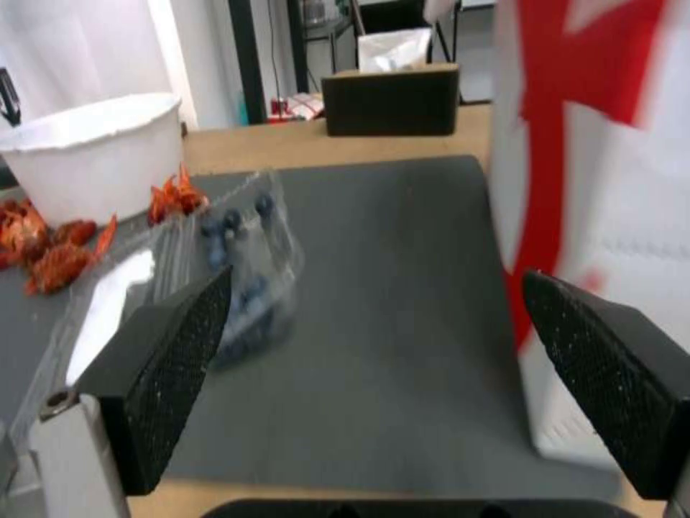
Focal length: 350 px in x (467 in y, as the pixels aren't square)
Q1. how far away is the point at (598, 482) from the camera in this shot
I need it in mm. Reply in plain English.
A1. I'd say 169mm.

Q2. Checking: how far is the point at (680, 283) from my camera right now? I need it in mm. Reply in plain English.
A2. 115mm, roughly.

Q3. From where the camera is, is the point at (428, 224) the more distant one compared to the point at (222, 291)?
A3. Yes.

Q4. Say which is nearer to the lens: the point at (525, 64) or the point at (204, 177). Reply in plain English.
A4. Pretty sure it's the point at (525, 64).

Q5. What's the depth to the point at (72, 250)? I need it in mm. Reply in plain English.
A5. Its depth is about 368mm.

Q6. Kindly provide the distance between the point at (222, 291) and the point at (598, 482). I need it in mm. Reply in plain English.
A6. Estimated: 189mm.

